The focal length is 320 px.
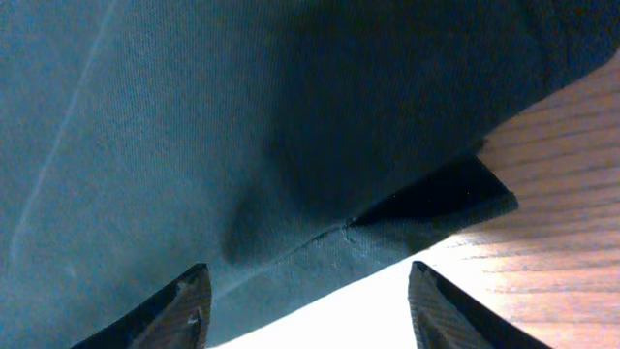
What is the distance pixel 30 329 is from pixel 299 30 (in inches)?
9.36

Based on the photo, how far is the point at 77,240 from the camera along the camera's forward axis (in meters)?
0.159

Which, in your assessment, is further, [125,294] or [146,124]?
[125,294]

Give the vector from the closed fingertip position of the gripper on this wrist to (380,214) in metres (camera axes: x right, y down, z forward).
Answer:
(0.026, -0.020, 0.016)

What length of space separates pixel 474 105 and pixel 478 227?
4.1 cm

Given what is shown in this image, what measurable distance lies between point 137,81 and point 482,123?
12.5cm

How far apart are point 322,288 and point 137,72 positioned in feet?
0.367

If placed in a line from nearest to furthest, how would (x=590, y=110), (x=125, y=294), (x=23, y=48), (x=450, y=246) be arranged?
(x=590, y=110) < (x=450, y=246) < (x=23, y=48) < (x=125, y=294)

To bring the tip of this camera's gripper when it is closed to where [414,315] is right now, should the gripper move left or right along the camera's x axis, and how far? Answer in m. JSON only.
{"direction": "right", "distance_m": 0.030}

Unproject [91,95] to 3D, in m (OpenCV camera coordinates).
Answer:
(-0.091, -0.033, 0.131)

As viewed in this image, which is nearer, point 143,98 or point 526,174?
point 526,174

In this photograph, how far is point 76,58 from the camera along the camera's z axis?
0.128 metres

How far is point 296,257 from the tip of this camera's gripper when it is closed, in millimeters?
31

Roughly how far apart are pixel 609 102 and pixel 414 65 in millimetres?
54

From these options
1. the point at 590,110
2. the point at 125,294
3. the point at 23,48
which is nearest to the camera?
the point at 590,110

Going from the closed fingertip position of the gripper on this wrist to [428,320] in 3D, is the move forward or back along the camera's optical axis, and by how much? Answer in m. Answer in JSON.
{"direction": "back", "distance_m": 0.021}

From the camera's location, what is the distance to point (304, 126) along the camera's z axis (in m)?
0.110

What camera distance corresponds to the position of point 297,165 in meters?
0.115

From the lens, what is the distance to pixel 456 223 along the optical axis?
10.1 cm

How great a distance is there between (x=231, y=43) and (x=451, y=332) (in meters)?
0.104

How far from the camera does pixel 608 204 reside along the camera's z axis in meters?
0.094

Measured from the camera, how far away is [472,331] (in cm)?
6.0

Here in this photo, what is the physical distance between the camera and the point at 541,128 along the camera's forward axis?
3.68 inches

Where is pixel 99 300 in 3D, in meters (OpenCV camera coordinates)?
(-0.112, 0.068, 0.167)

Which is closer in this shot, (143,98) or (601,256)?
(601,256)

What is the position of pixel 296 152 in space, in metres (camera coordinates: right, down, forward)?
(-0.004, -0.007, 0.114)

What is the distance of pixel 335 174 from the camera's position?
113 millimetres
